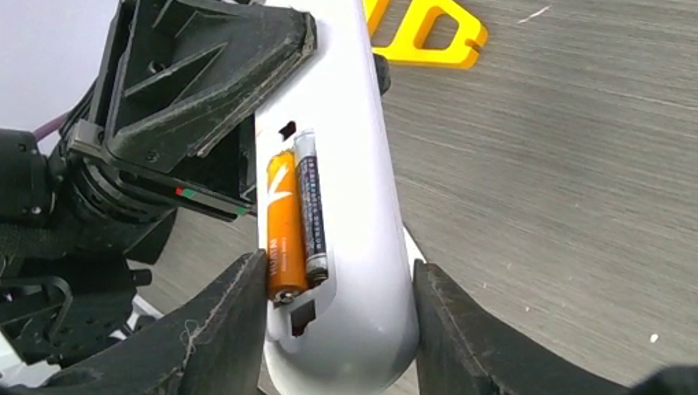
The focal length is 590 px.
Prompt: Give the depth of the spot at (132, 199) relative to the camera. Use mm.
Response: 258 millimetres

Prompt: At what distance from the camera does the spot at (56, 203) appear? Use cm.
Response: 27.4 centimetres

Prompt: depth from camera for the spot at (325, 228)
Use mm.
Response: 147 millimetres

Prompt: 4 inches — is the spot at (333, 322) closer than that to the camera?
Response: No

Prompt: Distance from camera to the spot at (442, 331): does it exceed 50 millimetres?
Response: Yes

